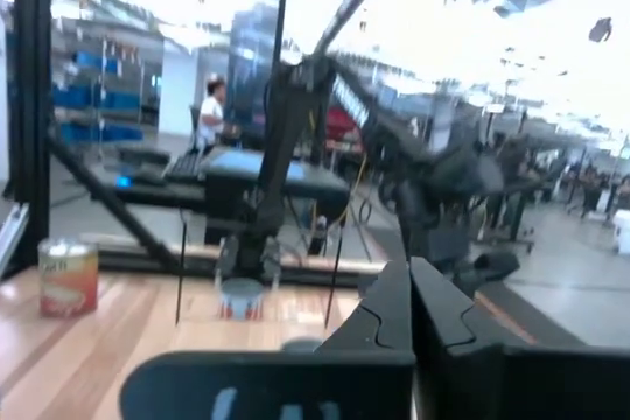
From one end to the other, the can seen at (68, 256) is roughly 10.8 centimetres.
